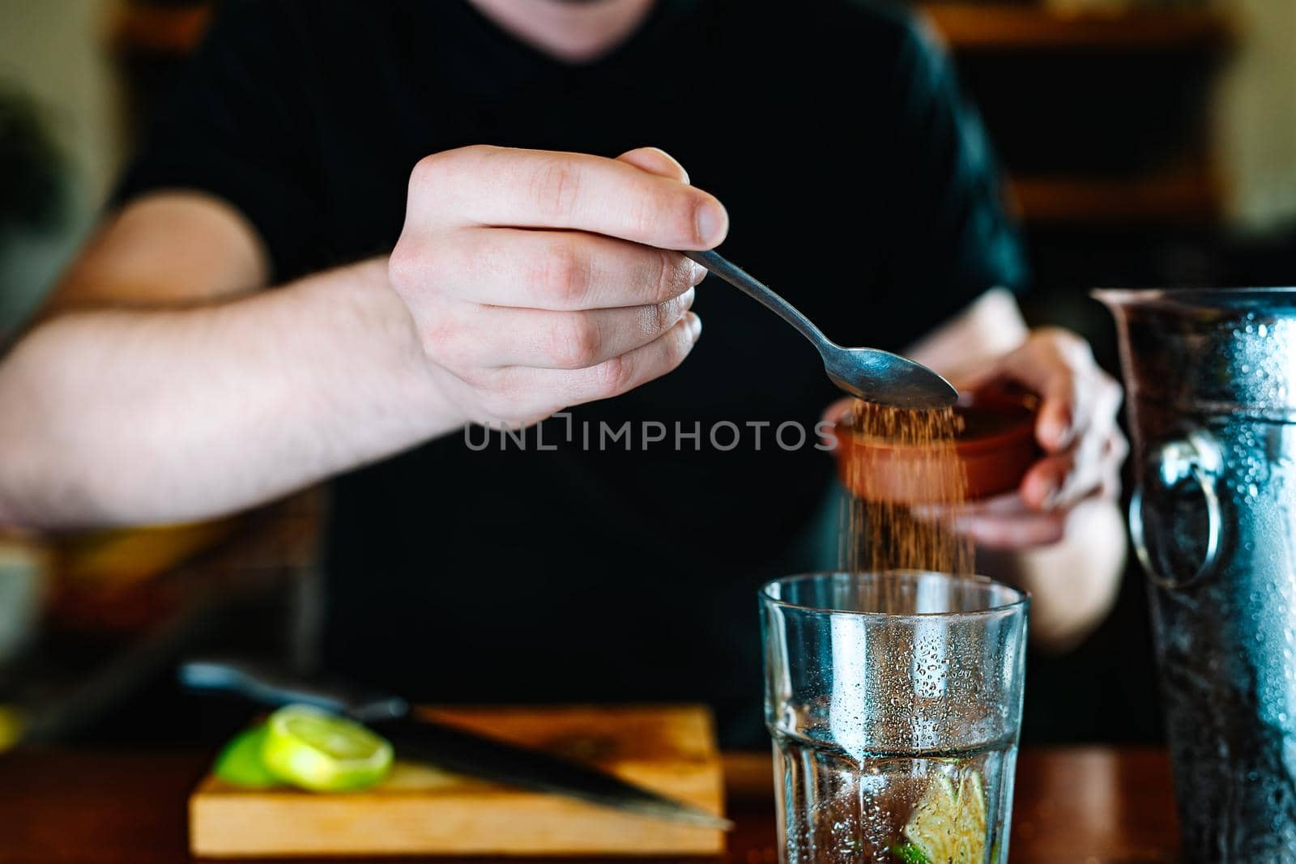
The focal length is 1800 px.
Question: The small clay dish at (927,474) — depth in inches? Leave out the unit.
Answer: 29.1

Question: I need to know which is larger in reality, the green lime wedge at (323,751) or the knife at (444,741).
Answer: knife

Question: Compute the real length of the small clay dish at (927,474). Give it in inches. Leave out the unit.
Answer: 3.3

